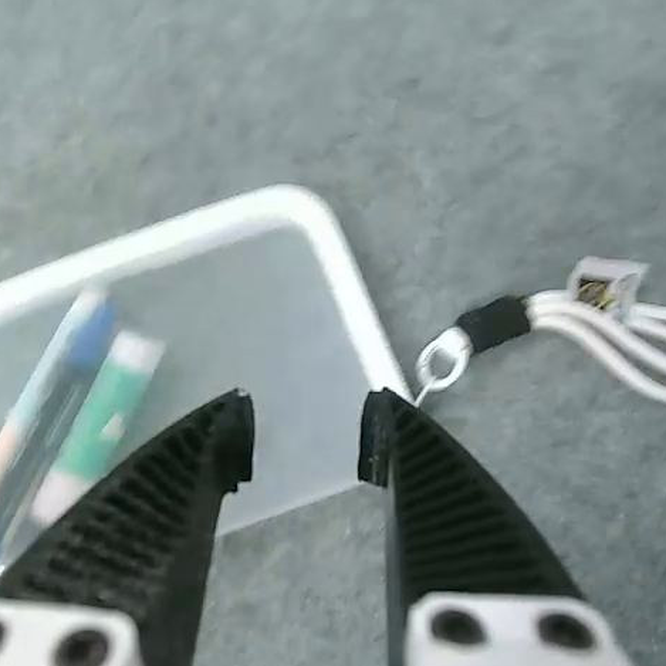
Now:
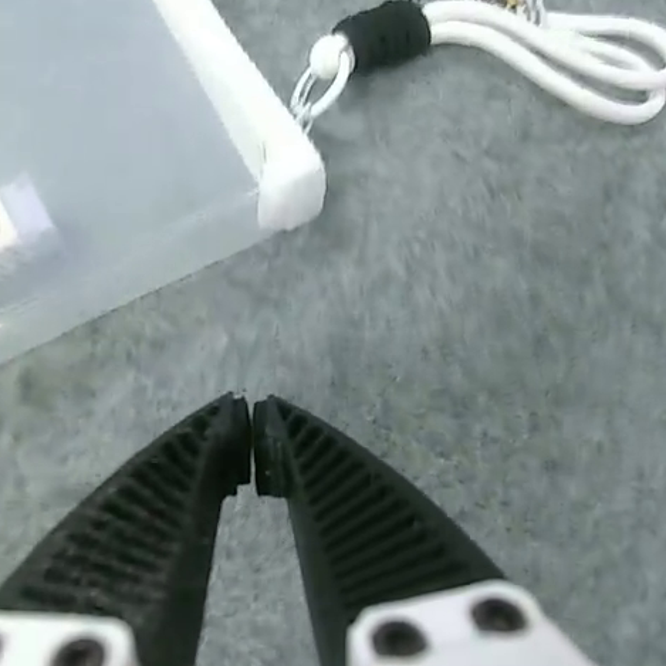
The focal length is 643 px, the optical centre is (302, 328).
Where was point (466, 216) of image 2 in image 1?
[531, 459]
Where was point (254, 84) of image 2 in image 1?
[391, 368]
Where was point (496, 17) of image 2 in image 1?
[585, 314]
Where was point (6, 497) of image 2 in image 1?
[213, 608]
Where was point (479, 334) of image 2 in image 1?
hidden
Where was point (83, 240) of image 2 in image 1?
[267, 452]
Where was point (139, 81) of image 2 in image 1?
[313, 339]
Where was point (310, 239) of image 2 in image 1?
hidden
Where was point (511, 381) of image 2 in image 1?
hidden
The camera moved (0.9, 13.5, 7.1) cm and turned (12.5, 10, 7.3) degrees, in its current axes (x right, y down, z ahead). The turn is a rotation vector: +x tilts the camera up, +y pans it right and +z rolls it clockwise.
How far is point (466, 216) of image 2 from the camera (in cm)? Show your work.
Match in image 1: (531, 459)
Lens distortion: small
Corrected for the turn = (531, 459) rotated by (-12.5, -10, -7.3) degrees = (445, 579)
Parallax in y = 579 - 216 = 363 px
Pixels from centre = 579 - 328 = 251 px
Depth = (focal length * move down - pixels from centre * move ahead) / parallax = (643 * 13.5 - 251 * 7.1) / 363 = (8680.5 - 1782.1) / 363 = 6898.4 / 363 = 19.0 cm
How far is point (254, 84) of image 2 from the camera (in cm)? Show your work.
Match in image 1: (391, 368)
Lens distortion: small
Corrected for the turn = (391, 368) rotated by (-12.5, -10, -7.3) degrees = (293, 507)
Parallax in y = 507 - 84 = 423 px
Pixels from centre = 507 - 328 = 179 px
Depth = (focal length * move down - pixels from centre * move ahead) / parallax = (643 * 13.5 - 179 * 7.1) / 423 = (8680.5 - 1270.9) / 423 = 7409.6 / 423 = 17.5 cm
